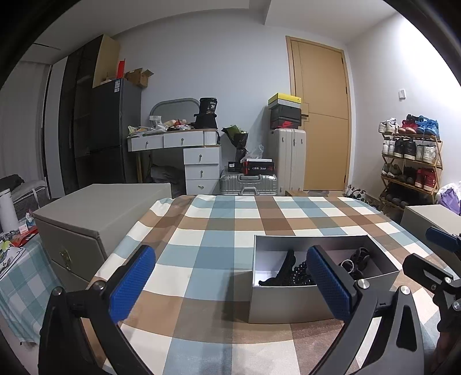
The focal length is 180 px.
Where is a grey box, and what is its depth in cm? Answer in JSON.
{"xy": [272, 305], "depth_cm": 14.7}
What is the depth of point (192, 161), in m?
1.620
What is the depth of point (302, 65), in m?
1.671
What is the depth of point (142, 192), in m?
0.484
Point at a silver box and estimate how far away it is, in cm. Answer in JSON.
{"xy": [234, 184], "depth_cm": 143.8}
